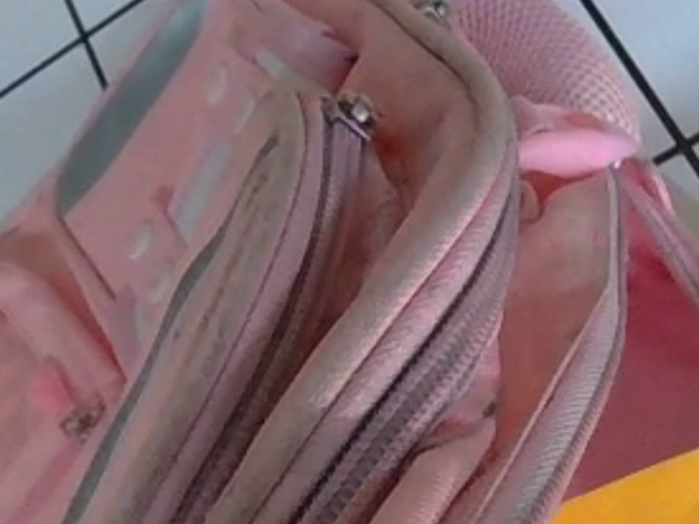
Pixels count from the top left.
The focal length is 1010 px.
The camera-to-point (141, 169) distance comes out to 41.4 cm.
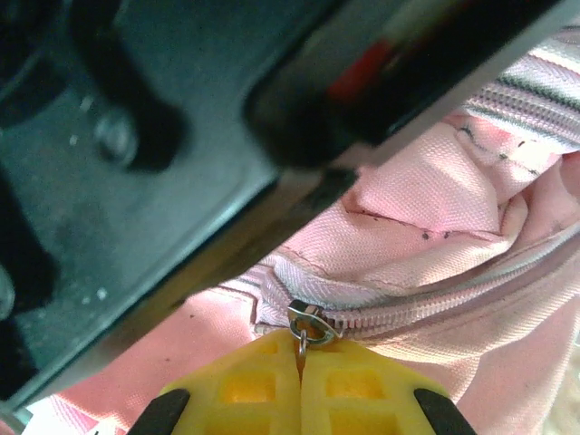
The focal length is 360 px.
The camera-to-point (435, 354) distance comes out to 11.0 cm.
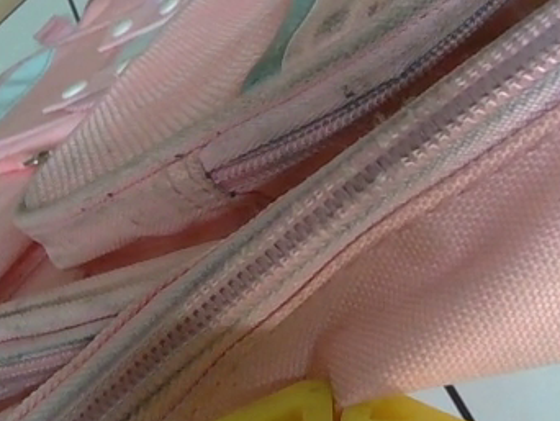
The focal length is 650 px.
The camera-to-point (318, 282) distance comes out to 9.1 cm.
